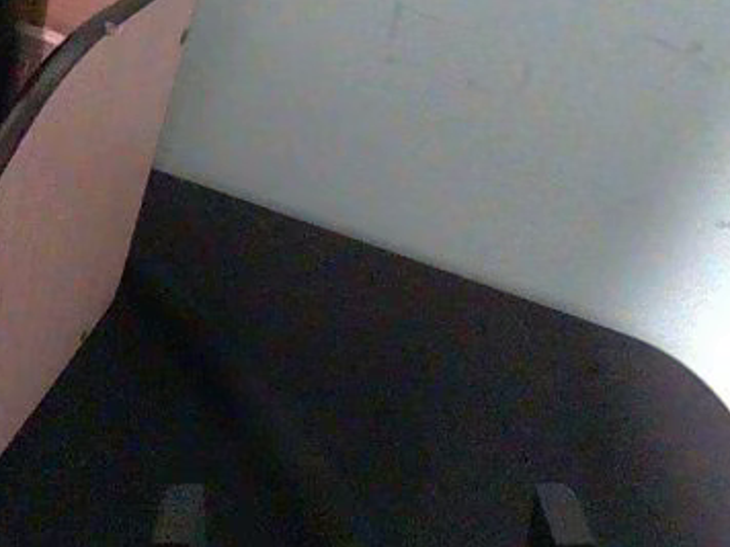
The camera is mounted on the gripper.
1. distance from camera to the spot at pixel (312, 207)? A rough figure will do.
Looking through the camera, the spot at pixel (312, 207) is about 40 cm away.
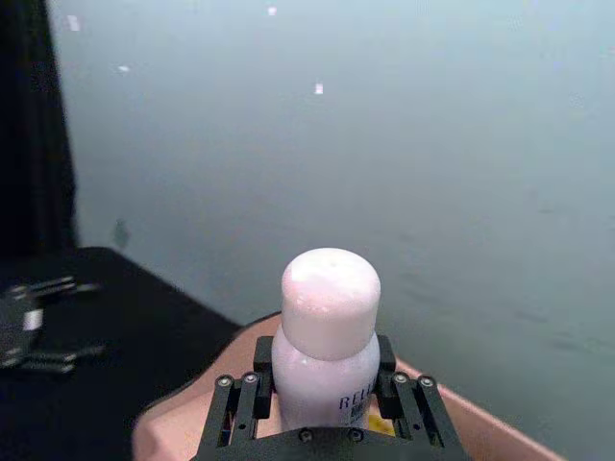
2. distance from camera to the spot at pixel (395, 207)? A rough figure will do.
Looking through the camera, the spot at pixel (395, 207) is about 40 cm away.
